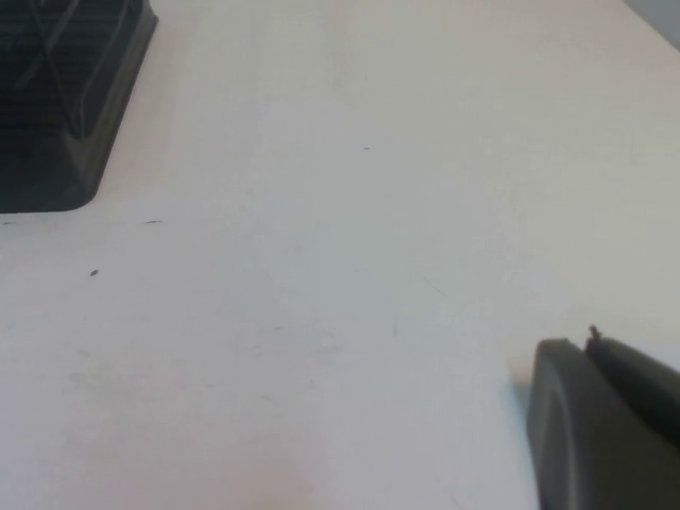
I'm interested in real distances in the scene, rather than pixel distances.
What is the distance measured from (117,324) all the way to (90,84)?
200 mm

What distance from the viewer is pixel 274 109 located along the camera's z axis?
473 mm

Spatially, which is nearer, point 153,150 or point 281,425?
point 281,425

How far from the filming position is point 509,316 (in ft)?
1.01

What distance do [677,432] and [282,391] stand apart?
202 mm

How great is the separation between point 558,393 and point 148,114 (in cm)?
42.3

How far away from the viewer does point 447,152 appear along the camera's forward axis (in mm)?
426

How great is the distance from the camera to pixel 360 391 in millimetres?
275

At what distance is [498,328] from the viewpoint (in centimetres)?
30.3

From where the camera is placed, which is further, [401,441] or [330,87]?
[330,87]

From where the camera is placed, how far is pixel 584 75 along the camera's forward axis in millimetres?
512

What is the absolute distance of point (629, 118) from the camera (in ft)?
1.51

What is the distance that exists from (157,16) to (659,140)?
454 millimetres

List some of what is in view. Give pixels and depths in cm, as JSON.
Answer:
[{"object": "rack", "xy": [64, 96], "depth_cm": 36.7}]

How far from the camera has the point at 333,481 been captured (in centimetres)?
24.3

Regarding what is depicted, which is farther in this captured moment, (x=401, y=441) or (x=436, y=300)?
(x=436, y=300)

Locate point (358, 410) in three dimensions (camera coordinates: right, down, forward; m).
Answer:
(0.011, 0.062, 0.268)

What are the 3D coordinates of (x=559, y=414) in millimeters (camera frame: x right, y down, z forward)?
(36, 24, 103)
